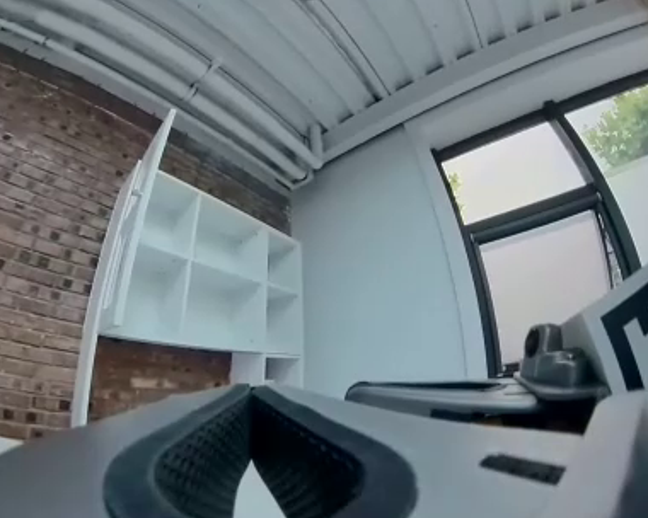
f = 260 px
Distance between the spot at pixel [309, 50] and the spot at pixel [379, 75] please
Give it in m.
0.53
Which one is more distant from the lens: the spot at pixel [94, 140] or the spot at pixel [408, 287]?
spot at pixel [408, 287]
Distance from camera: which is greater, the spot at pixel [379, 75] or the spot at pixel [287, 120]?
spot at pixel [287, 120]
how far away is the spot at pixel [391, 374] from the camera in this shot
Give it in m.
1.38
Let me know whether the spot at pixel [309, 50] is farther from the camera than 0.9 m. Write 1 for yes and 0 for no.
1
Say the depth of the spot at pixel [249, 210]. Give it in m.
1.77
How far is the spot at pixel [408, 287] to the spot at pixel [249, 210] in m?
1.16
